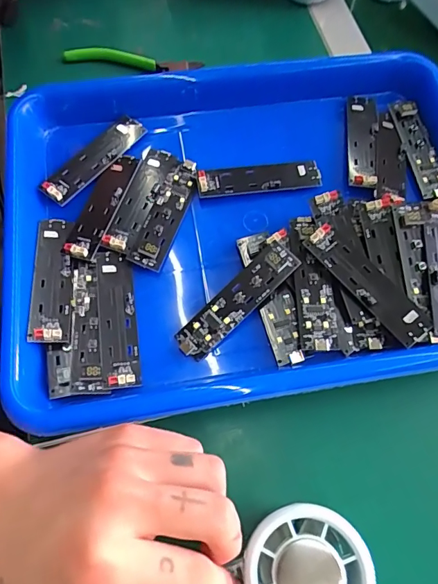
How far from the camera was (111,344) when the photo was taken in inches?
10.59

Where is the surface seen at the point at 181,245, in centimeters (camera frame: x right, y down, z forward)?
(-2.6, -3.3, 30.5)

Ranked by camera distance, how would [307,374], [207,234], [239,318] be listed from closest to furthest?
[307,374]
[239,318]
[207,234]

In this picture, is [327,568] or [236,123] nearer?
[327,568]

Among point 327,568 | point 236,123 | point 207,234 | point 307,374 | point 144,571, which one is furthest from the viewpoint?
point 236,123

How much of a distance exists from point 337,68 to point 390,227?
0.478 ft

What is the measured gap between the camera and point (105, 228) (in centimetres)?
29.6

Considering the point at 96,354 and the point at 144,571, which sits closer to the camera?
the point at 144,571

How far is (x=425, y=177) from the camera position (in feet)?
1.074

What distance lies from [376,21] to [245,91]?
10.62 inches

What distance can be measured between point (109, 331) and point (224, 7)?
1.175 feet

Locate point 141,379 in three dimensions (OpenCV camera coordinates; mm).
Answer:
(-47, 52, 263)

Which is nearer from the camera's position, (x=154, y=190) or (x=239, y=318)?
(x=239, y=318)

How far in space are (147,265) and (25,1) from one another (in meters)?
0.327

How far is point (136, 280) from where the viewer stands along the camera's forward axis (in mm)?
290

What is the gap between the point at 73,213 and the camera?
308mm

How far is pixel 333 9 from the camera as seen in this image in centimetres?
45.9

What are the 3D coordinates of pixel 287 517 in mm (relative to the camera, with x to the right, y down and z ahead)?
(33, 108, 208)

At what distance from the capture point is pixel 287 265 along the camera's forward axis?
279 millimetres

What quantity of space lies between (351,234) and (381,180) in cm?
6.0

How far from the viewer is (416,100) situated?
0.347 metres

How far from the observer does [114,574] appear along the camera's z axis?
164 millimetres

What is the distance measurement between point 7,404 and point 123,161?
188mm
